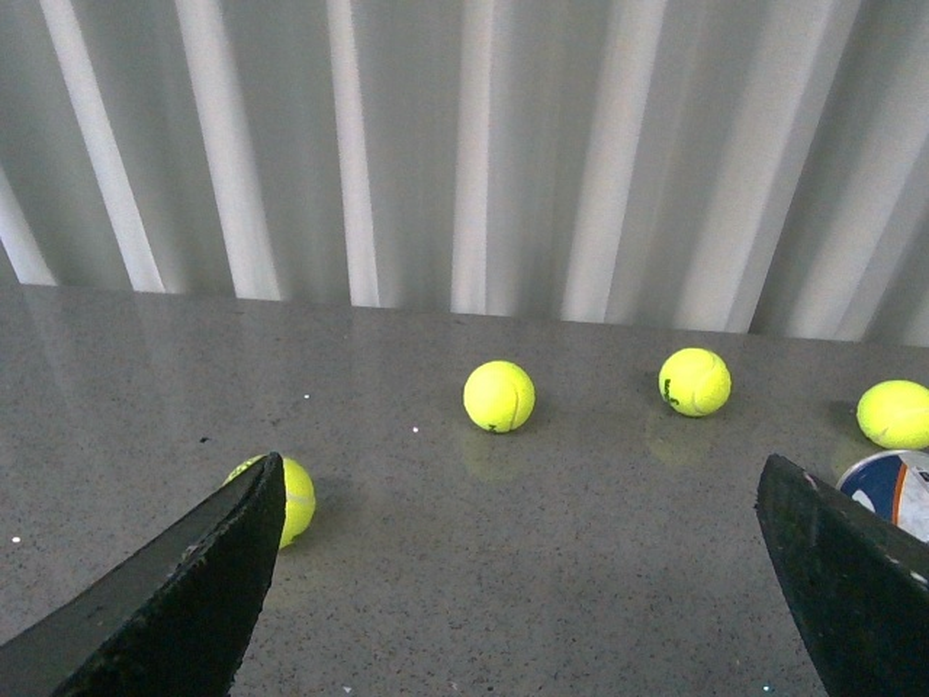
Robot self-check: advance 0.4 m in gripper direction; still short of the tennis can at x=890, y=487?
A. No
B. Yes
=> A. No
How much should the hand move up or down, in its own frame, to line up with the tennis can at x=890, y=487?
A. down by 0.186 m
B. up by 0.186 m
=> A. down by 0.186 m
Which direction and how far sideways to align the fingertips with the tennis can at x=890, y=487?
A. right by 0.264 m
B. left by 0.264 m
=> A. right by 0.264 m
